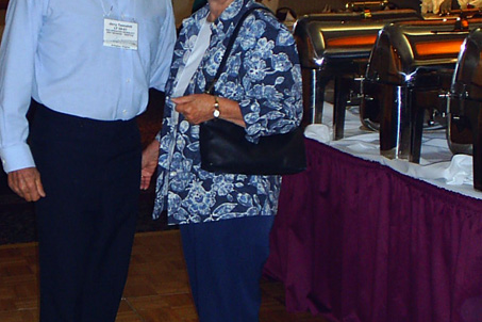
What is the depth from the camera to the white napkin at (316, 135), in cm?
299.6
